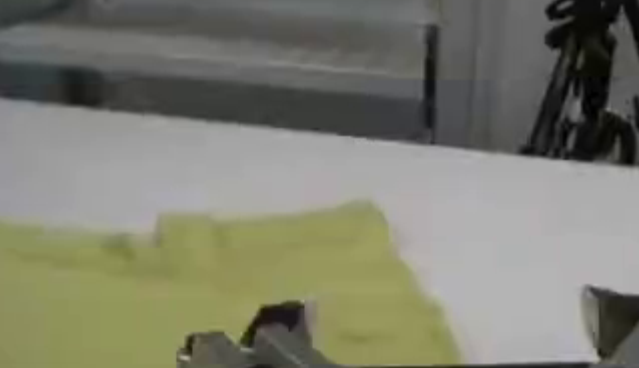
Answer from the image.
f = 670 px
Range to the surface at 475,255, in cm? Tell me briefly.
Measured from the camera, the surface at 475,255 is 43.4 cm away.
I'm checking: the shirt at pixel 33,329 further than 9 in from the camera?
yep
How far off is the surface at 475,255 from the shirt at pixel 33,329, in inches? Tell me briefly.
The distance from the shirt at pixel 33,329 to the surface at 475,255 is 10.2 in.
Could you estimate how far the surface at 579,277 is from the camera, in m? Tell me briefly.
From the viewpoint of this photo, the surface at 579,277 is 0.401 m away.
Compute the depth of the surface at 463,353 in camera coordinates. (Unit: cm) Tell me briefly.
The estimated depth of the surface at 463,353 from the camera is 34.3 cm.
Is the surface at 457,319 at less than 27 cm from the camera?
nope
